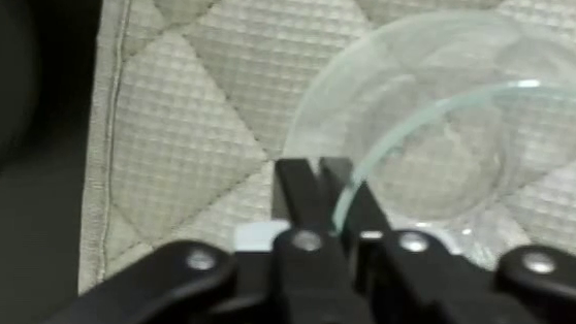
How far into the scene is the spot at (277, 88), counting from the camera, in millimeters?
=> 250 mm
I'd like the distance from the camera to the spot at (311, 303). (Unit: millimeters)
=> 105 mm
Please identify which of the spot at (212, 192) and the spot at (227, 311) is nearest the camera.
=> the spot at (227, 311)
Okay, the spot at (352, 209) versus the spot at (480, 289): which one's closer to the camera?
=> the spot at (480, 289)
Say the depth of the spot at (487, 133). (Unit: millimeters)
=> 245 mm
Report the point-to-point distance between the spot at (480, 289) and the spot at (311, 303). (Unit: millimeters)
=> 30 mm
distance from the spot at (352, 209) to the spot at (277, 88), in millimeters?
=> 105 mm
